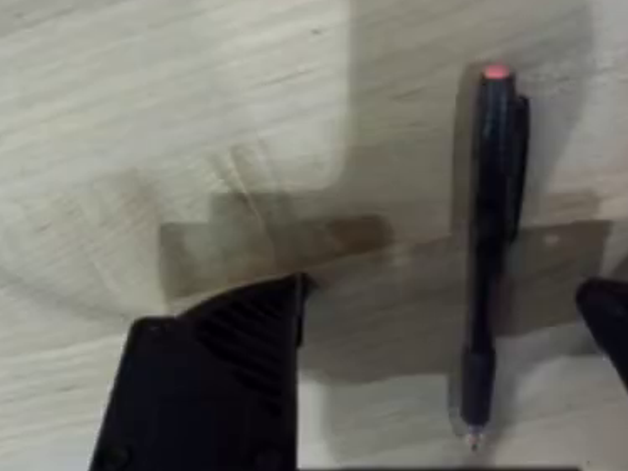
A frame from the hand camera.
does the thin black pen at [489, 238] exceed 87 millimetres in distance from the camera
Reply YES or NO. YES
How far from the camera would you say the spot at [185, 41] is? Roughly 174 millimetres
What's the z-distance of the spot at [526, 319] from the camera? Roughly 220 millimetres
